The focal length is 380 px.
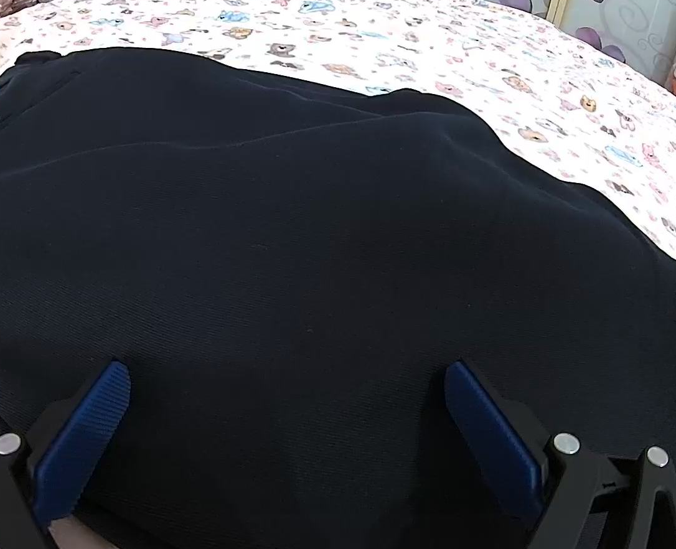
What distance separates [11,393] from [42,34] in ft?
1.402

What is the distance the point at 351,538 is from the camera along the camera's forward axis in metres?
0.078

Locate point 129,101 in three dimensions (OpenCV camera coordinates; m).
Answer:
(-0.101, -0.086, 0.154)

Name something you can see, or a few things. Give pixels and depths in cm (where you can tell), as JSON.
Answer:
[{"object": "dark pants", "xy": [278, 249], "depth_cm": 11.8}, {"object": "bed", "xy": [414, 18]}]

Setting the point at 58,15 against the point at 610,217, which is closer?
the point at 610,217

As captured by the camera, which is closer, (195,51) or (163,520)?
(163,520)

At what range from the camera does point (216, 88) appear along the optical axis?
170 millimetres

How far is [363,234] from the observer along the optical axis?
0.125 metres

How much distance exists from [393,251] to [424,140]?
0.190 feet

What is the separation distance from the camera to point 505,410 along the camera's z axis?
0.081 metres

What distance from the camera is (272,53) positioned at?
0.294 metres

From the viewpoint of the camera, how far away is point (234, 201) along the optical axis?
0.411ft

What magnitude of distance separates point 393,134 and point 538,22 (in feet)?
3.728

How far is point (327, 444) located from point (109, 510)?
0.199 feet

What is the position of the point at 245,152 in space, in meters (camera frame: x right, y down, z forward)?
(-0.035, -0.047, 0.137)

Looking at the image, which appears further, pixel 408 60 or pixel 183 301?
pixel 408 60

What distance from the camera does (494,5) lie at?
2.828 feet

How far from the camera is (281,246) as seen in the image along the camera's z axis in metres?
0.119
